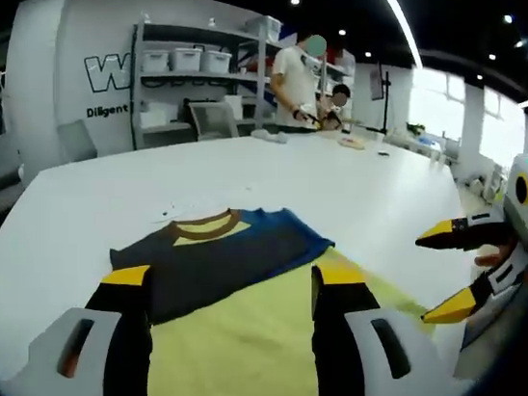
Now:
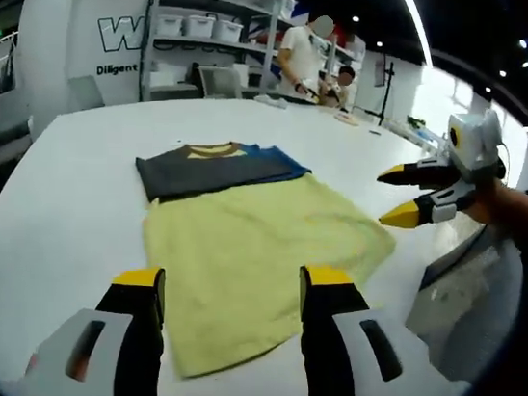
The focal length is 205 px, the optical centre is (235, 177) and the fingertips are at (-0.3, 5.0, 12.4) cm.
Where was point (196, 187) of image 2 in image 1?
[186, 302]
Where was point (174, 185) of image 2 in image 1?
[158, 300]
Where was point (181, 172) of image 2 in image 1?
[167, 276]
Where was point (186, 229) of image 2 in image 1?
[177, 368]
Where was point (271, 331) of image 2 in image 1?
out of view
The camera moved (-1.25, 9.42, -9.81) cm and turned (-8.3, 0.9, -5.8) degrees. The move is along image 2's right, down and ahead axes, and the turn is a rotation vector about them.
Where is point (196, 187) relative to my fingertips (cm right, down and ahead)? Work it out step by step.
In image 1: (186, 302)
Lens distortion: too large to triangulate
Depth ≈ 32.4 cm
Right of the camera = (x - centre x) × depth / focal length = (196 - 235) × 32.4 / 205 = -6.2 cm
Down from the camera = (y - centre y) × depth / focal length = (187 - 177) × 32.4 / 205 = 1.6 cm
From the fingertips = (right, down, depth) - fingertips = (-6.2, 1.6, 32.4) - (-0.3, 5.0, 12.4) = (-5.9, -3.4, 20.0) cm
Between the fingers? no
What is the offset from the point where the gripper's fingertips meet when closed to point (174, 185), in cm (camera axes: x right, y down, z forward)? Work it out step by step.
In image 1: (158, 300)
Lens distortion: too large to triangulate
Depth ≈ 31.6 cm
Right of the camera ≈ -9.6 cm
Down from the camera ≈ 1.2 cm
From the fingertips = (right, down, depth) - fingertips = (-9.6, 1.2, 31.6) - (-0.3, 5.0, 12.4) = (-9.3, -3.8, 19.2) cm
Between the fingers? no
